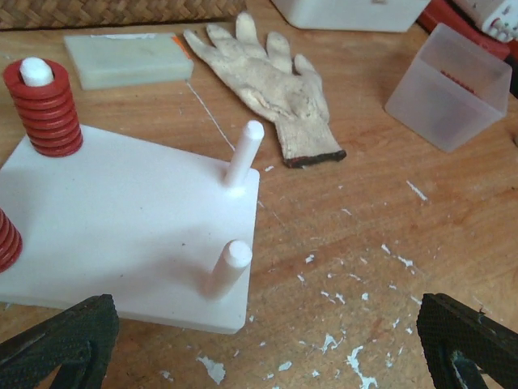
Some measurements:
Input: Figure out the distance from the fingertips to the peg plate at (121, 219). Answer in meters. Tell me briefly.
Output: Something like 0.13 m.
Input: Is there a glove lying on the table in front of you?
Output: Yes, there is.
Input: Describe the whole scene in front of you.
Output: I see a worn wooden table holding a white board with upright pegs, some of them stacked with red rings. Behind the board are a pale rectangular block, a soiled off-white glove and the edge of something woven, with a translucent plastic container off to the right. Two dark gripper fingers reach in from the lower corners.
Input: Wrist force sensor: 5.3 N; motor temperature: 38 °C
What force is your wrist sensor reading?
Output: 5.3 N
